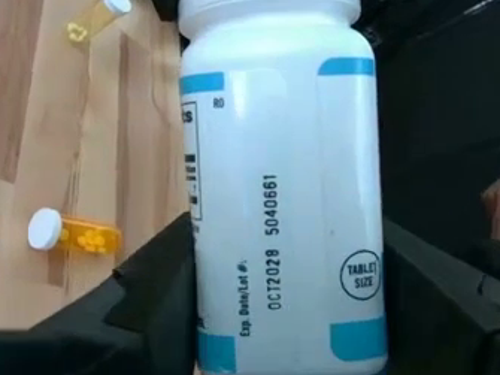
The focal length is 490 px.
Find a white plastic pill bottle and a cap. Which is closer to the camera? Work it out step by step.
White plastic pill bottle: pixel (278, 69), depth ≈ 8.3 cm
Cap: pixel (45, 218), depth ≈ 31.7 cm
Comparison: 8.3 < 31.7
Closer: white plastic pill bottle
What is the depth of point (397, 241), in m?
0.090
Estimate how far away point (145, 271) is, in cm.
7.5
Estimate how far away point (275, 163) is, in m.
0.083
